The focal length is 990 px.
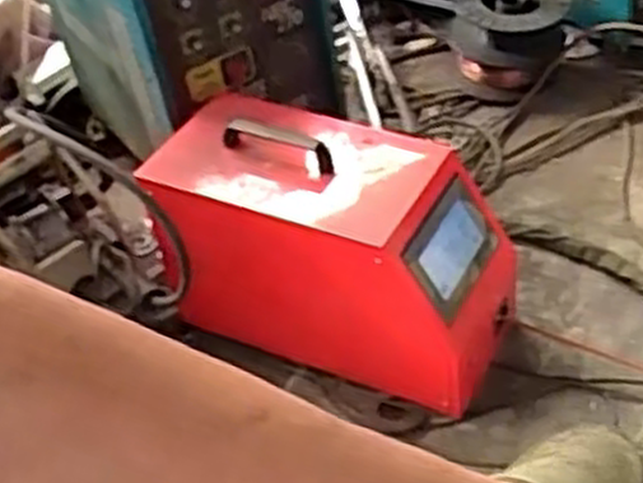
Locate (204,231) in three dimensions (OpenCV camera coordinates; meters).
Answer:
(-0.184, -0.017, 1.592)

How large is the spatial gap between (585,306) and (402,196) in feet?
1.46

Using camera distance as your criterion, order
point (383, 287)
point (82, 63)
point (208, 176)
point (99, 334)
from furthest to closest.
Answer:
point (82, 63), point (208, 176), point (383, 287), point (99, 334)

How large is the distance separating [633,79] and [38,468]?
2133 mm

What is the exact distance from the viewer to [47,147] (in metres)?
1.65

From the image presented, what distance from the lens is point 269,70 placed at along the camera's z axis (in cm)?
186.7

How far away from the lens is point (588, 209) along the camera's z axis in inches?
77.77

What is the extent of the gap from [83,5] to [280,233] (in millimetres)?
708

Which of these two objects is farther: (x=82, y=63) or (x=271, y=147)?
(x=82, y=63)

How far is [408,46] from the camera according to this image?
2.46 metres

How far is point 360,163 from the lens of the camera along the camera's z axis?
1.59m

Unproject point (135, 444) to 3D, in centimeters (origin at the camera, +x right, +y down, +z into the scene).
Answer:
(-6.2, 6.8, 34.6)

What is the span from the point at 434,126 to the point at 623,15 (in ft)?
1.64

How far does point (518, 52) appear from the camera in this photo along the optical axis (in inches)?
85.95

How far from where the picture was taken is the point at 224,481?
362 mm

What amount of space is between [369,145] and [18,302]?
1.28 metres

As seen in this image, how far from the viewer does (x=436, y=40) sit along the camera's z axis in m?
2.41

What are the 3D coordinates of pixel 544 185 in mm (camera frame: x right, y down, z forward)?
(467, -117, 2048)

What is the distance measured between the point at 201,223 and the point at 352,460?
1.20 metres

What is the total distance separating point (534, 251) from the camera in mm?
1896

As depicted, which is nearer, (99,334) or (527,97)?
(99,334)

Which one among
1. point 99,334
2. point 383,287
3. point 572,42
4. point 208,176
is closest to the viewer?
point 99,334
